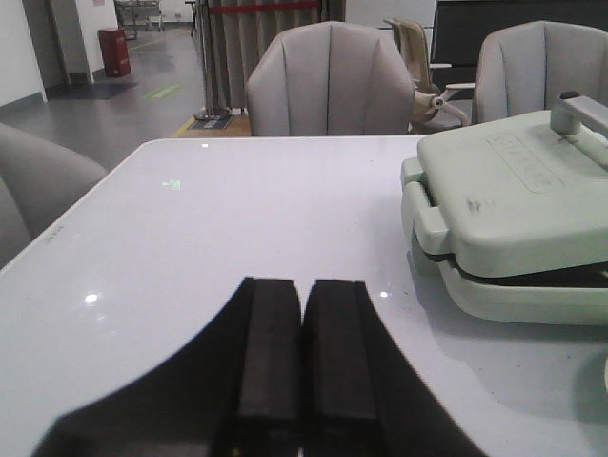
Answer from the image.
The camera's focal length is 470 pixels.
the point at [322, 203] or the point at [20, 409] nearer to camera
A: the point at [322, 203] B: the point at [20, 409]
B
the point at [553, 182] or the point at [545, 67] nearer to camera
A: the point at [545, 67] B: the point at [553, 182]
B
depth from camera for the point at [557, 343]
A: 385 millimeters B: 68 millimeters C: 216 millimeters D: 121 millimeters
A
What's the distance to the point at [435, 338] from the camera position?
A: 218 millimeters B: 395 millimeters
B
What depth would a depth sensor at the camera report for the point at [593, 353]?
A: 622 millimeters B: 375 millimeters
B
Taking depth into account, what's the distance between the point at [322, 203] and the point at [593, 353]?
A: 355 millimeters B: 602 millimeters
A
